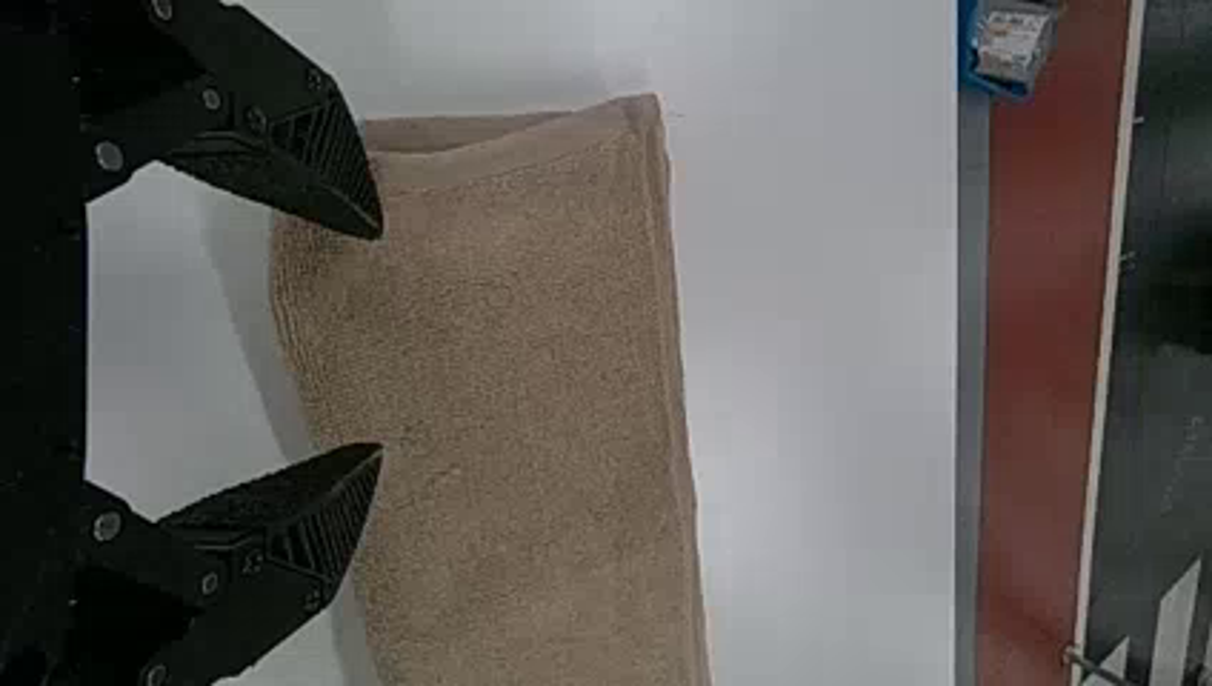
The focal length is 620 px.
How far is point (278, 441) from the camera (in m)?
0.220
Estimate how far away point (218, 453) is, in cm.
21.1
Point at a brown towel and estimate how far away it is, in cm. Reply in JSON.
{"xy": [478, 330], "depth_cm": 24.8}
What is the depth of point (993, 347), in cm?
201.4
